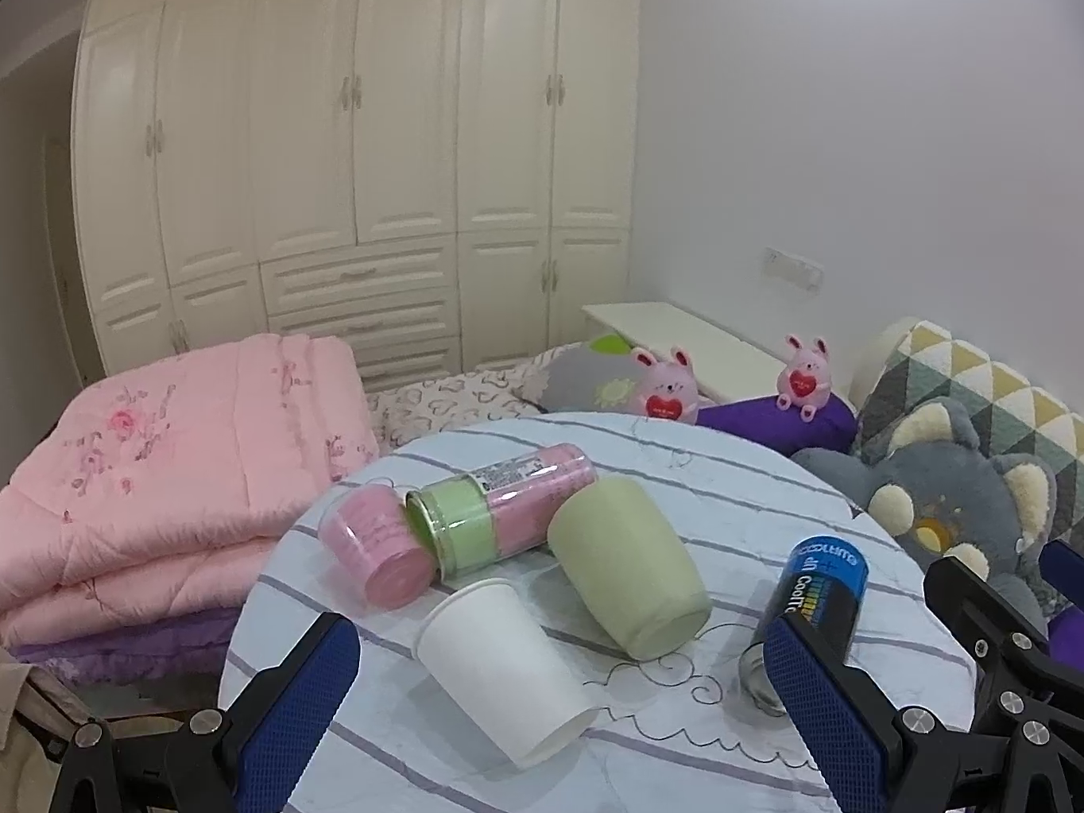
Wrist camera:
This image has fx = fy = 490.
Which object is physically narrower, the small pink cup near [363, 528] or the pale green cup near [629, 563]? the small pink cup
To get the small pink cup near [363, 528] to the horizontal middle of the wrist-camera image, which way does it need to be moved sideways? right
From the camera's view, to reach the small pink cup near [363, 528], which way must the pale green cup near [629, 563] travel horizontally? left
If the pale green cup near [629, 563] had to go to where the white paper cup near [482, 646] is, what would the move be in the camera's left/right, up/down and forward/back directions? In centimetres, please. left 7.9 cm / down 3.2 cm / back 5.5 cm
